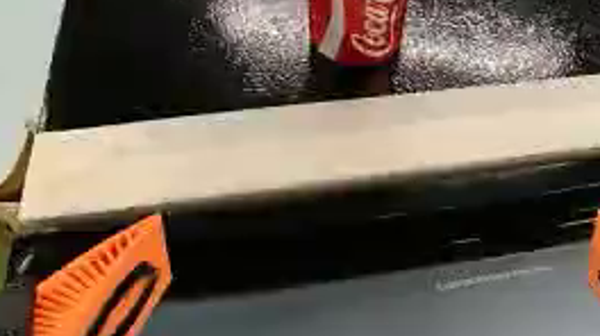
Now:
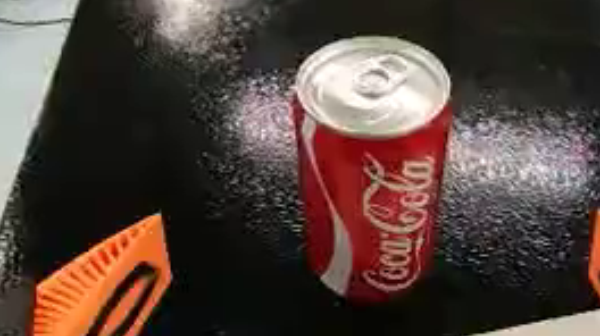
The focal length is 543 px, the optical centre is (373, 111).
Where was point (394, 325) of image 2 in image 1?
[371, 83]
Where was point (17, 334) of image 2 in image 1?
on the gripper
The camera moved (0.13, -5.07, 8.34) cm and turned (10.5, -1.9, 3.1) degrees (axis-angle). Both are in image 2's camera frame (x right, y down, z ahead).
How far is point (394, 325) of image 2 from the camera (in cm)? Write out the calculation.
In image 1: (371, 83)
Lens distortion: small
With the camera's turn undone = (371, 83) rotated by (-10.5, 1.9, -3.1) degrees = (390, 183)
Disparity in y = 183 - 325 = -142 px
Pixels from centre = 183 - 111 = 72 px
Depth = (focal length * move down - pixels from centre * move ahead) / disparity = (543 * (-5.07) - 72 * 8.34) / (-142) = (-2753.01 - 600.48) / (-142) = -3353.49 / (-142) = 23.6 cm
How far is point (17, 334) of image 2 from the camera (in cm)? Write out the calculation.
In image 1: it moves with the camera, so can't triangulate
Depth ~ 11.9 cm
